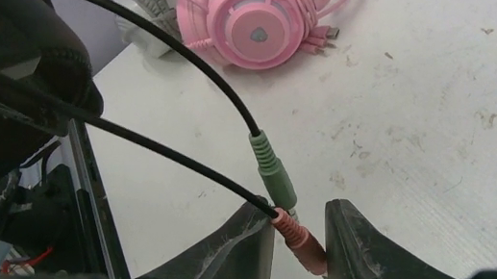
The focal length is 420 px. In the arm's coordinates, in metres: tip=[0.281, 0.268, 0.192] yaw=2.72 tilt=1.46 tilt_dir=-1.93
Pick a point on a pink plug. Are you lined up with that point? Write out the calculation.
Pink plug: pixel (300, 240)
Going straight down, the gripper lands at: (299, 207)
Offset right in the image ≈ 0.004 m
Offset up in the image ≈ -0.016 m
Image right, in the arm's axes = (cos(yaw), sin(yaw)) = (cos(2.72), sin(2.72)) = (-0.912, 0.409)
Image up, in the arm's axes = (-sin(yaw), cos(yaw)) = (-0.409, -0.912)
Move = offset right × image right + offset up × image up = 0.004 × (-0.912, 0.409) + (-0.016) × (-0.409, -0.912) = (0.003, 0.016) m
New position = tip + move = (0.281, 0.268) + (0.003, 0.016) = (0.284, 0.284) m
Distance to move = √(0.003² + 0.016²) = 0.016 m
Lined up (within 0.02 m)? 0.016 < 0.02, so yes
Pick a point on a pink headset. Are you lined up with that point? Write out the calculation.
Pink headset: pixel (249, 10)
Going straight down, the gripper lands at: (299, 207)
Offset right in the image ≈ -0.105 m
Offset up in the image ≈ 0.275 m
Image right, in the arm's axes = (cos(yaw), sin(yaw)) = (cos(2.72), sin(2.72)) = (-0.912, 0.409)
Image up, in the arm's axes = (-sin(yaw), cos(yaw)) = (-0.409, -0.912)
Move = offset right × image right + offset up × image up = -0.105 × (-0.912, 0.409) + 0.275 × (-0.409, -0.912) = (-0.017, -0.294) m
New position = tip + move = (0.281, 0.268) + (-0.017, -0.294) = (0.264, -0.026) m
Distance to move = √((-0.017)² + (-0.294)²) = 0.294 m
Lined up (within 0.02 m)? 0.294 ≥ 0.02, so no
